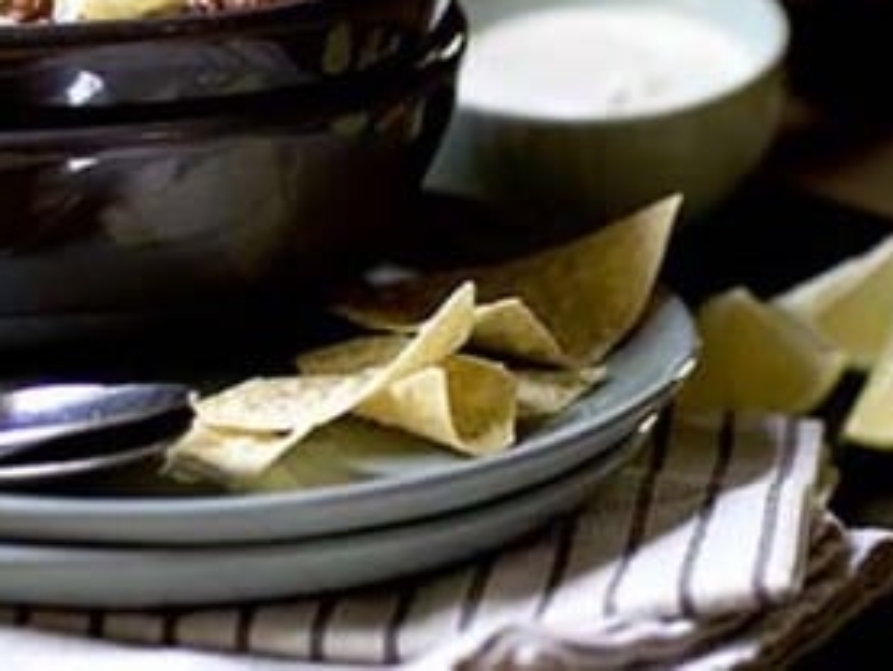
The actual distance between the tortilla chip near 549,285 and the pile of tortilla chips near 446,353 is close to 6 cm.
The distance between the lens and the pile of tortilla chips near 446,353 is 82 cm.
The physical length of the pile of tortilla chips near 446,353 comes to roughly 9 cm.
